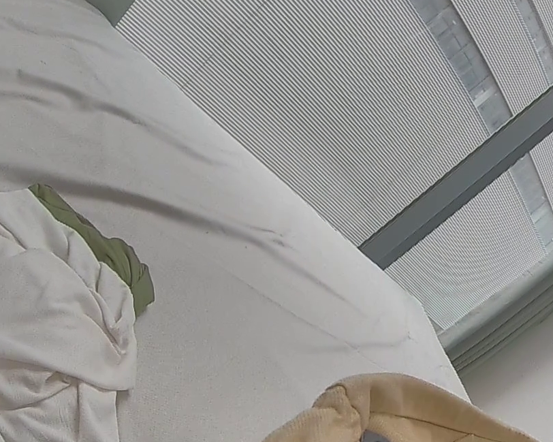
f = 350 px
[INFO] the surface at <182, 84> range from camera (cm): 114
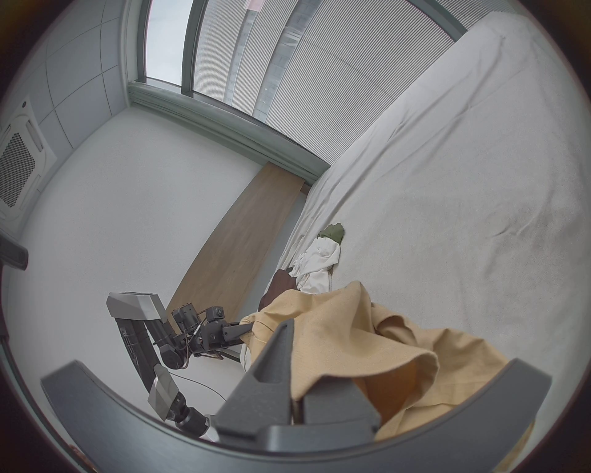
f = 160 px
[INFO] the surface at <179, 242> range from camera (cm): 91
